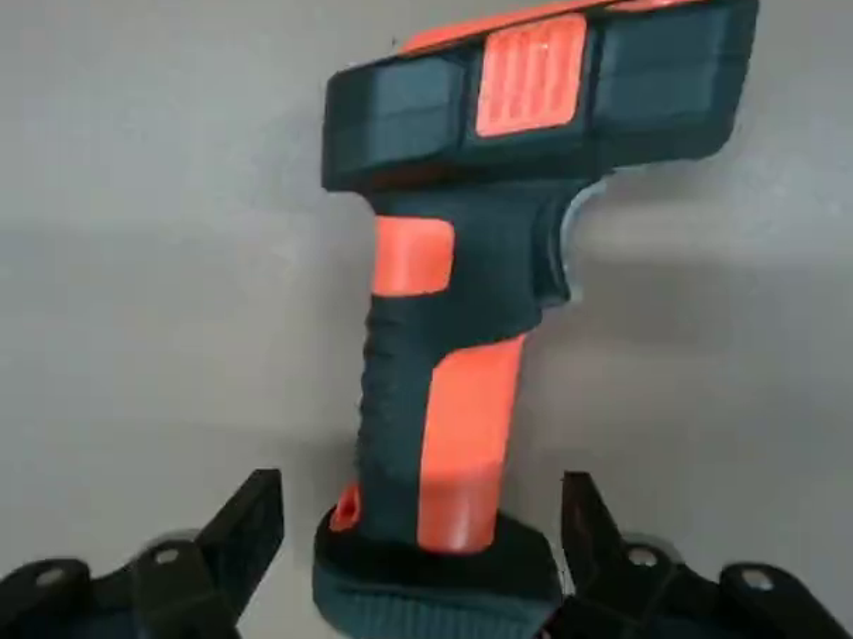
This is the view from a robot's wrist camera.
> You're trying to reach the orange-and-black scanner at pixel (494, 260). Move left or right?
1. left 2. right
2.
